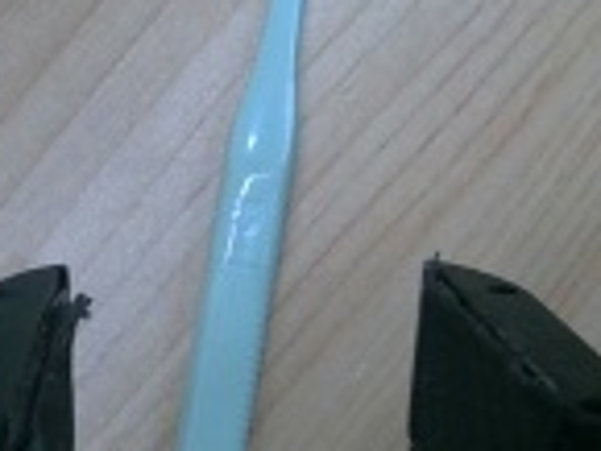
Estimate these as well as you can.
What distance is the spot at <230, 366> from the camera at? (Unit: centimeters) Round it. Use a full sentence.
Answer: The spot at <230, 366> appears at a camera distance of 16 cm.
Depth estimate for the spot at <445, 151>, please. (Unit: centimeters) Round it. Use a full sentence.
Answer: From the lens, the spot at <445, 151> is about 17 cm away.
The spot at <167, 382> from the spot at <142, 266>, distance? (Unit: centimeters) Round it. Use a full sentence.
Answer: In the real scene, the spot at <167, 382> and the spot at <142, 266> are separated by 2 cm, point to point.
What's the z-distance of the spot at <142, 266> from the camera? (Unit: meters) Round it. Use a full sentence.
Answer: The spot at <142, 266> appears at a camera distance of 0.17 m.
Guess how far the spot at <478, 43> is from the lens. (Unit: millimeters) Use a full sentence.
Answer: The distance between the lens and the spot at <478, 43> is 177 mm.
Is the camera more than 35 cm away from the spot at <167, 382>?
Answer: no
